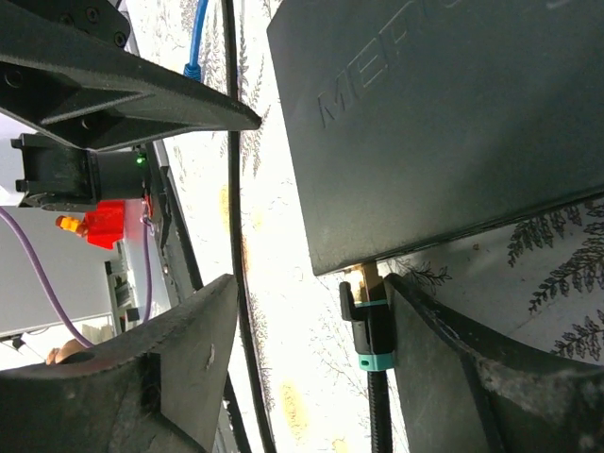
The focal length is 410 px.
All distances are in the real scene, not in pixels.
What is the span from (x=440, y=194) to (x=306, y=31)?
0.253ft

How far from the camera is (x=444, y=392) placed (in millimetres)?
81

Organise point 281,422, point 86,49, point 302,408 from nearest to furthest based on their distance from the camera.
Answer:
point 86,49 → point 302,408 → point 281,422

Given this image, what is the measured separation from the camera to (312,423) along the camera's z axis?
0.725ft

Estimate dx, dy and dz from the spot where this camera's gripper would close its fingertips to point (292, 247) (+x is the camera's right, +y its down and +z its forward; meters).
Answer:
(-0.009, -0.009, 0.070)

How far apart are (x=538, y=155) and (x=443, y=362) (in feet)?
0.145

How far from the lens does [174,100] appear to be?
137 mm

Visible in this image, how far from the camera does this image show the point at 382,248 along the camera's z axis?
0.115 m

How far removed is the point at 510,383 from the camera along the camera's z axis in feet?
0.179

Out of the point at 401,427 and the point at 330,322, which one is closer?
the point at 401,427

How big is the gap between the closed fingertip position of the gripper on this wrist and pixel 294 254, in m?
0.068

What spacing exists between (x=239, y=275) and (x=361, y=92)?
19.5 centimetres

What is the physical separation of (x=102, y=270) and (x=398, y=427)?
2.242 m

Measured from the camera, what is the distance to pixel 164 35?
0.415m

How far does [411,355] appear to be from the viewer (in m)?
0.108

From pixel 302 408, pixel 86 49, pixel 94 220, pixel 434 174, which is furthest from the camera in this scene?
pixel 94 220

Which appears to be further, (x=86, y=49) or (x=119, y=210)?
(x=119, y=210)

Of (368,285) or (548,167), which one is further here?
(368,285)

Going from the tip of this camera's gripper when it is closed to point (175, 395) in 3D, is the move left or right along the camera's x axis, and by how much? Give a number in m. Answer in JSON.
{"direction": "left", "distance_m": 0.029}

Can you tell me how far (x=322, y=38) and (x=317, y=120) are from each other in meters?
0.025

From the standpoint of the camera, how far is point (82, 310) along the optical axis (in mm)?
2072

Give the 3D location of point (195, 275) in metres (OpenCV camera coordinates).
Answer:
(-0.108, 0.050, 0.419)

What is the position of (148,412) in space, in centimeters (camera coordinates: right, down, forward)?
(-2.7, 3.2, 7.1)

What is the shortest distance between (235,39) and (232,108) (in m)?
0.138

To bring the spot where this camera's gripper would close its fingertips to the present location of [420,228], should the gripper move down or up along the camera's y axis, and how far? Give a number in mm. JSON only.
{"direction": "up", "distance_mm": 19}

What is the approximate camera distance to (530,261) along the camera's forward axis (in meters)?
0.102

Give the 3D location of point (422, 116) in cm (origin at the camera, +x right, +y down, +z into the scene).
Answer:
(2.9, -2.6, 9.7)
